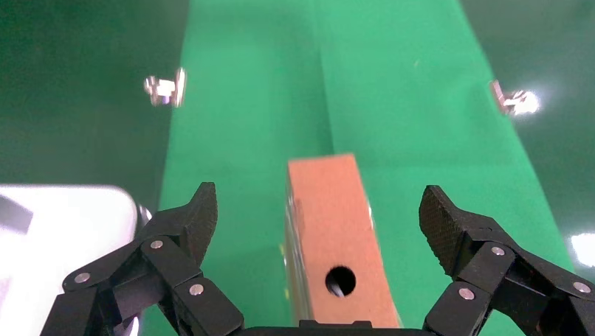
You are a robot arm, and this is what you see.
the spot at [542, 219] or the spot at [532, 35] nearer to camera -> The spot at [542, 219] is closer to the camera.
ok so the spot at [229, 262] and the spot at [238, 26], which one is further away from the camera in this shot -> The farther one is the spot at [238, 26].
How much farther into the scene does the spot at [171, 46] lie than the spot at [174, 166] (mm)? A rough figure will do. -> Close to 121 mm.
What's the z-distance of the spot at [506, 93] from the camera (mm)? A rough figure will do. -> 582 mm or so.
